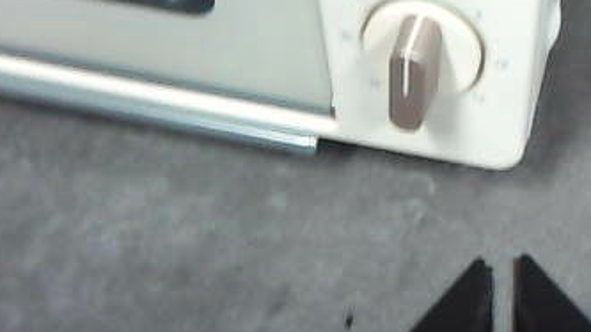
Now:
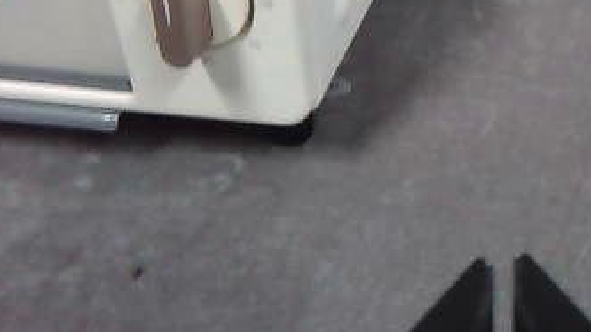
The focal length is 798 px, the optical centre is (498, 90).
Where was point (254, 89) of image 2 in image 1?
[469, 135]
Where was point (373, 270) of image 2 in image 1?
out of view
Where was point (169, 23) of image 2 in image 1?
[406, 94]
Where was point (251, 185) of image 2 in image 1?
[446, 215]
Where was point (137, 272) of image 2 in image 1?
[348, 322]
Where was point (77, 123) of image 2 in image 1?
[273, 143]
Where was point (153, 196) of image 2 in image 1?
[349, 222]
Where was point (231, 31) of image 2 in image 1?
[457, 86]
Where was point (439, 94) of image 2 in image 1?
out of view
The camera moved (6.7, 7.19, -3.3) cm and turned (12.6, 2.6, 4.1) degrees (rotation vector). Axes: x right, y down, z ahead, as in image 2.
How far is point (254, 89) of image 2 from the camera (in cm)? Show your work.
Match in image 1: (469, 135)
Lens distortion: small
With the camera's turn undone = (469, 135) rotated by (-12.6, -2.6, -4.1) degrees = (441, 320)
Shift in y = 320 − 89 = 231 px
Pixels from centre = 320 − 90 = 230 px
Depth = (focal length × move down − pixels from centre × move ahead) / shift = (798 × 7.19 − 230 × (-3.3)) / 231 = (5737.62 − (-759)) / 231 = 6496.62 / 231 = 28.1 cm
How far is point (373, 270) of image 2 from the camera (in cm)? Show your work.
Match in image 1: out of view, so can't triangulate
Depth ≈ 26.9 cm
